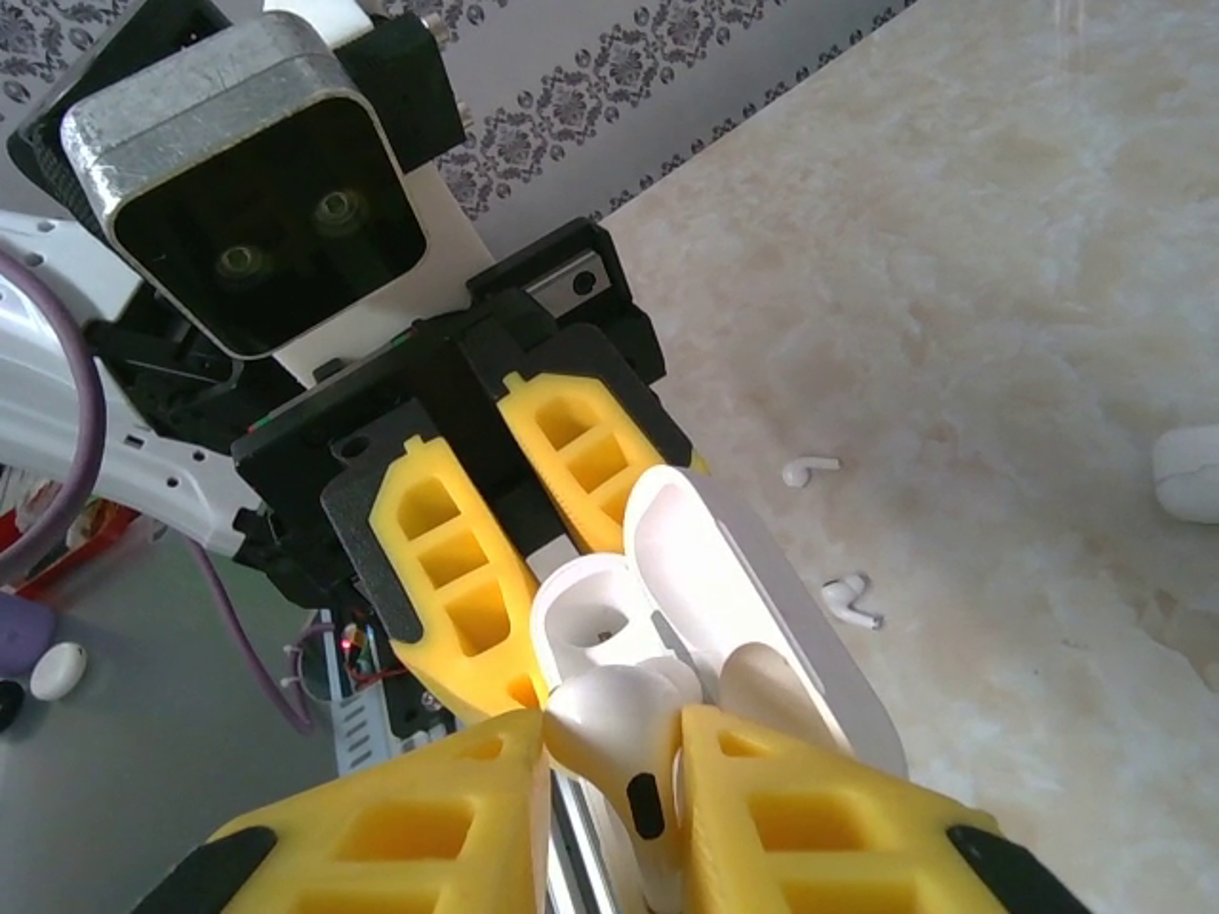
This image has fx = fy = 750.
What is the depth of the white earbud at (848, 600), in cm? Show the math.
Real size ≈ 2.5 cm
Endpoints: (840, 579), (859, 625)
Apparent size = √((859 − 840)² + (625 − 579)²) = 50 px
Distance from the camera = focal length × real size / apparent size = 750 × 2.5 / 50 = 37.5 cm
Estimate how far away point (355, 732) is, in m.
0.486
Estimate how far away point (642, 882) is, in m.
0.088
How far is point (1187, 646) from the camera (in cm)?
31.5
